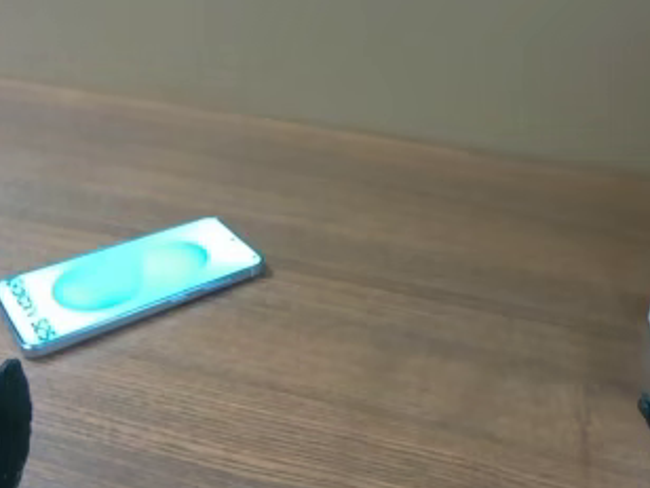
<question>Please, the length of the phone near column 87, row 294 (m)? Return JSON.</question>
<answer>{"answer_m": 0.142}</answer>
